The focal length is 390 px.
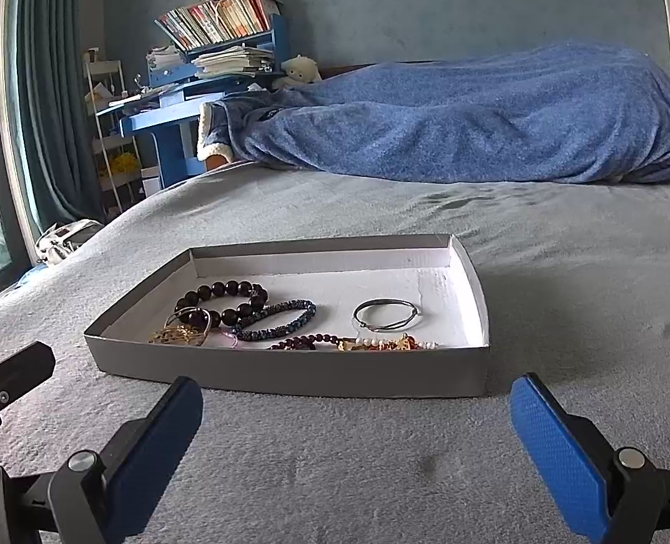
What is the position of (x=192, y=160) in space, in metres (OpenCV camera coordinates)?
(-0.771, -0.602, 1.915)

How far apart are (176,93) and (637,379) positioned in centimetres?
171.8

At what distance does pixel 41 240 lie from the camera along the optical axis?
56.55 inches

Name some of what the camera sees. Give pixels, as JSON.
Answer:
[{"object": "dark red bead strand", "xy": [304, 343]}, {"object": "thin metal bangle", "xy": [386, 314]}]

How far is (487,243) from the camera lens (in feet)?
1.441

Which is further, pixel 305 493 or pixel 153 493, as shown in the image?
pixel 305 493

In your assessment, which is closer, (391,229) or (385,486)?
(385,486)

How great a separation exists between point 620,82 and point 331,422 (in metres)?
0.987

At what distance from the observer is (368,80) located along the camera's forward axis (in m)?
1.136

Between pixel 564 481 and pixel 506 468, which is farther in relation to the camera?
pixel 506 468

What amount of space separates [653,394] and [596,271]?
19.9 centimetres

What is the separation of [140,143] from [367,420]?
233.8cm

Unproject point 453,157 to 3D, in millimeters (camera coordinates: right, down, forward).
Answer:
(279, -272, 853)

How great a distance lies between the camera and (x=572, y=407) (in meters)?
0.184

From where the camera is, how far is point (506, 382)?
21.8cm

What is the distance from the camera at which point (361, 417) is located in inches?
8.27

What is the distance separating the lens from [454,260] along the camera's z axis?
1.120 ft

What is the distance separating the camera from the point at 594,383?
0.197 metres
